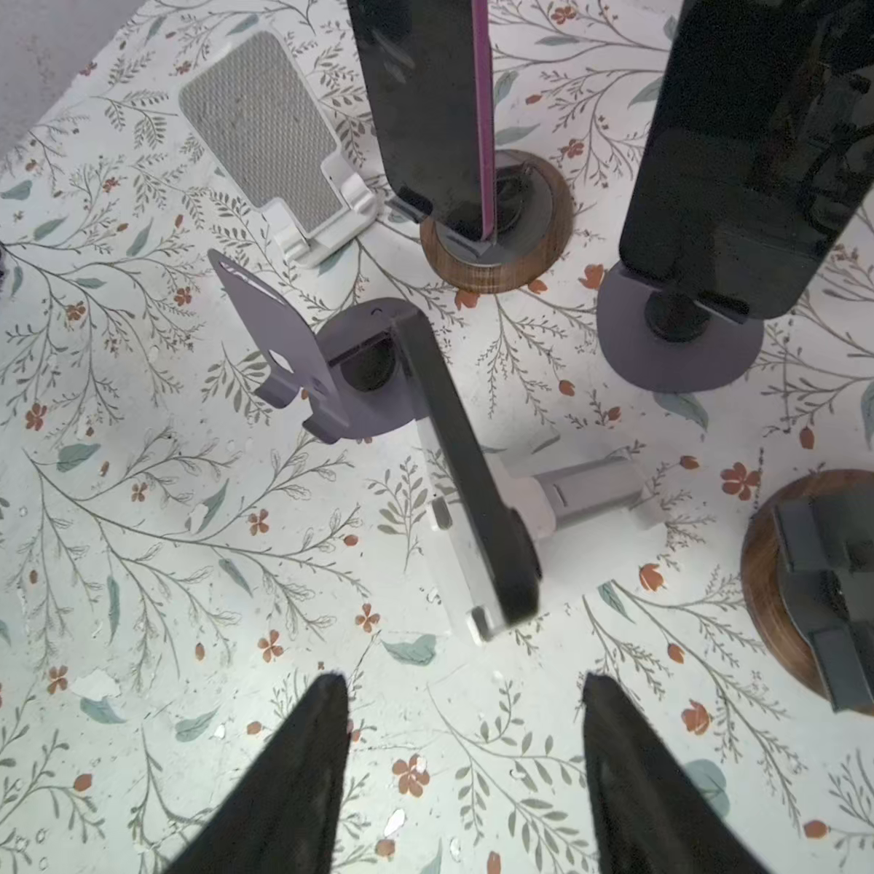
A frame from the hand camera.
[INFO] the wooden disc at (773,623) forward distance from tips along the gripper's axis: 9 cm
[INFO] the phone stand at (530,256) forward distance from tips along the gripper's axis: 23 cm
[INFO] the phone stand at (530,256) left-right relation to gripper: right
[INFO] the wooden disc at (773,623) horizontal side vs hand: right
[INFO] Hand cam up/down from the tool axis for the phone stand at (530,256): up
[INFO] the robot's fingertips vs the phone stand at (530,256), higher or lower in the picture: lower
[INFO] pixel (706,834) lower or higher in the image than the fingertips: lower
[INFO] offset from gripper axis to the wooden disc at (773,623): 13 cm right, 8 cm down
